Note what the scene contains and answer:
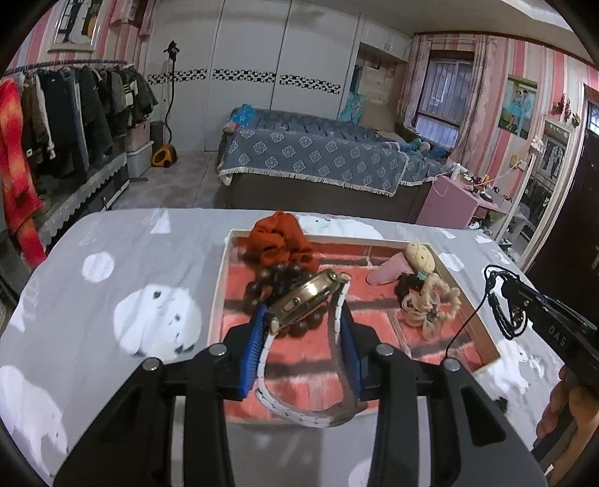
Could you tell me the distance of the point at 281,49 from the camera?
2324 millimetres

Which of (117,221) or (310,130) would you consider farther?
(310,130)

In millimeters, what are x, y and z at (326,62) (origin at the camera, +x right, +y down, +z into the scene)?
(380, -2659, 2552)

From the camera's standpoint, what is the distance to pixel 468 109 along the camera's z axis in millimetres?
1689

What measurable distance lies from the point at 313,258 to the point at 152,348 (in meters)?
0.22

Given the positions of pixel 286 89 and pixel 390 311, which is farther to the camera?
pixel 286 89

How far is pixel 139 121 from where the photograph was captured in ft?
5.31

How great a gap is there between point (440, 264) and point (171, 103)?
3.29m

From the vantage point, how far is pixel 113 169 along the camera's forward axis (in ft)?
5.06

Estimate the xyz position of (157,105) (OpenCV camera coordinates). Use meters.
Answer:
(-1.980, -1.948, 2.314)

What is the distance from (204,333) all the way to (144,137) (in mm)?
2937

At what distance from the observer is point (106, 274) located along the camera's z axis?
0.751ft

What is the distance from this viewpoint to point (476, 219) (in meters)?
1.61

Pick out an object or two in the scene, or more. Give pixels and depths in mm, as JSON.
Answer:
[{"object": "orange scrunchie", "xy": [279, 239], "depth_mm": 271}, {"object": "gold watch", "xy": [305, 300], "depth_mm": 103}, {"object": "white tray", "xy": [217, 300], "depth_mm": 220}, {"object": "pink clip", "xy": [386, 268], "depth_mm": 324}]

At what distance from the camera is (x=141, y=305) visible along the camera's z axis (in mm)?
213

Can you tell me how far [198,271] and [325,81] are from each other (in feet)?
11.53

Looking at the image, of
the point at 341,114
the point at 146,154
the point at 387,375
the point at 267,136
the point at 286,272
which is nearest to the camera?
the point at 387,375

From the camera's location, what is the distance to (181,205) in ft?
5.94
